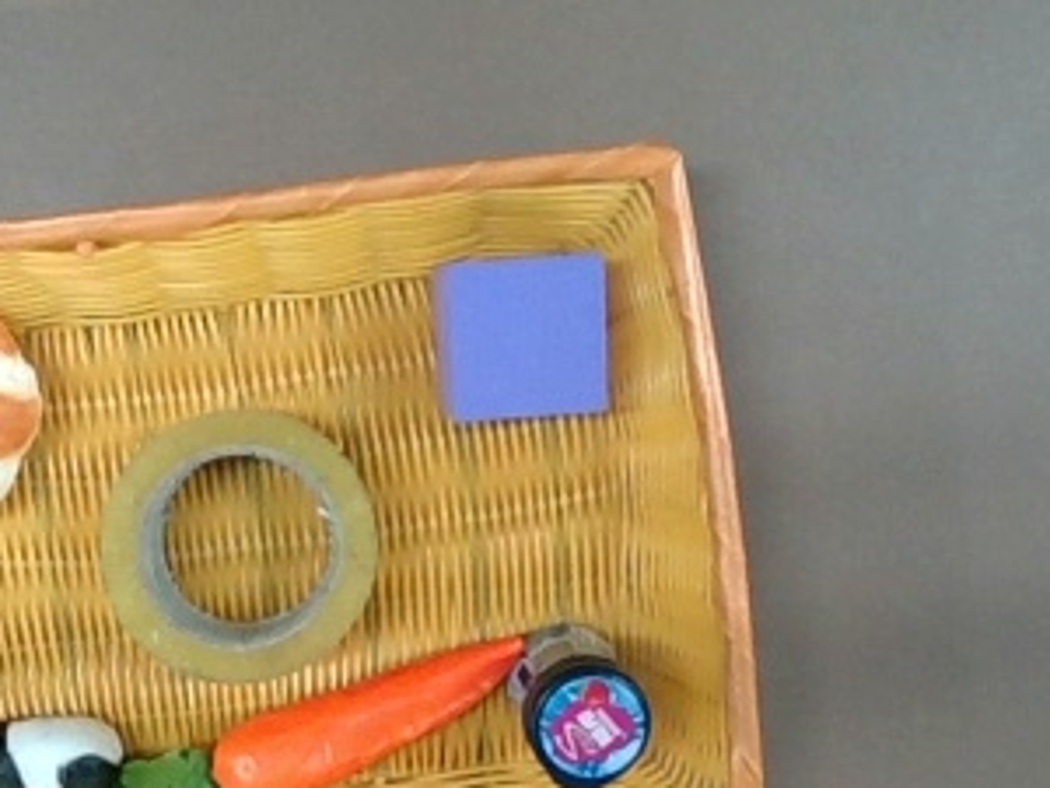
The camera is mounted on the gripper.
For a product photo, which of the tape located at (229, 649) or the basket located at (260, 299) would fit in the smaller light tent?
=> the tape
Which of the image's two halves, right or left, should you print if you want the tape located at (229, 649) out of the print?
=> right
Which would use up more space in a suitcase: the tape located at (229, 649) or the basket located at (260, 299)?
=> the basket
